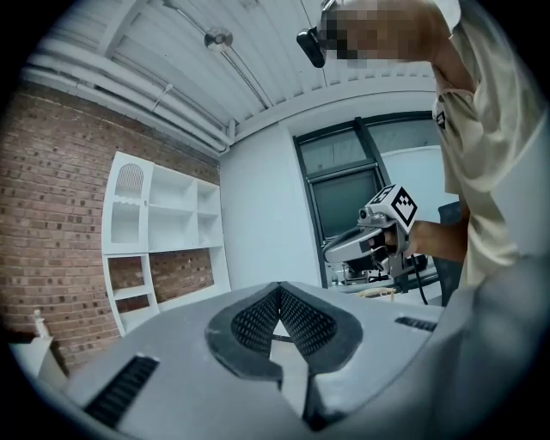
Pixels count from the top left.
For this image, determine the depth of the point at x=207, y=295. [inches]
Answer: 45.6 in
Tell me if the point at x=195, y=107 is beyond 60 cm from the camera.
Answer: yep
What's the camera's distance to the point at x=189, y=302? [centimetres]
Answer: 96.2 cm
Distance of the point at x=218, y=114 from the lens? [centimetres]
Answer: 139.8 cm
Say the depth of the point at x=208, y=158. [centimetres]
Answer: 168.0 cm
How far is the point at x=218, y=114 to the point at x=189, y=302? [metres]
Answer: 2.251 m
